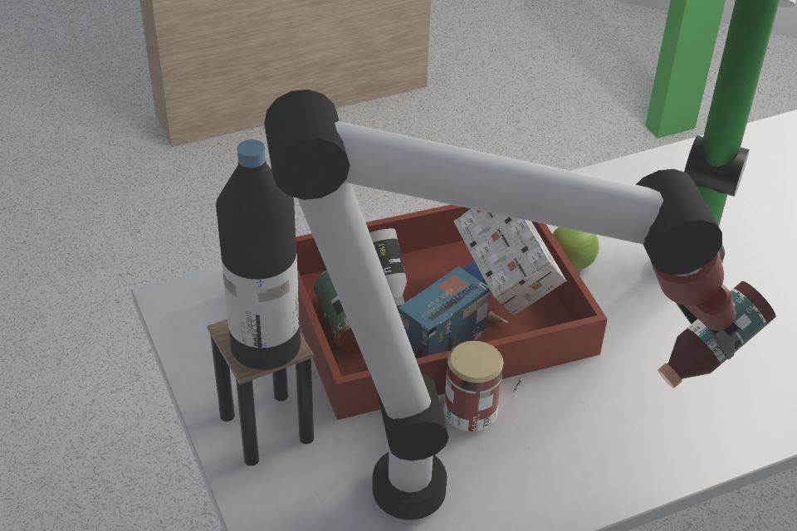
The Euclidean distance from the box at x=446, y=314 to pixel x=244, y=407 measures thirty-two centimetres.
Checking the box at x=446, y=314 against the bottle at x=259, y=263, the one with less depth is the bottle.
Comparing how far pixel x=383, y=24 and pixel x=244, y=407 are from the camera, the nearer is pixel x=244, y=407.
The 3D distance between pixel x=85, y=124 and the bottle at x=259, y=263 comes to two hundred twenty-seven centimetres.
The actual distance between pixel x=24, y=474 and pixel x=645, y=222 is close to one hundred eighty-one centimetres.
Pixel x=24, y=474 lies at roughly two hundred fifty-eight centimetres from the camera.
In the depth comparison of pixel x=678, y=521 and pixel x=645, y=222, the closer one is pixel x=645, y=222.
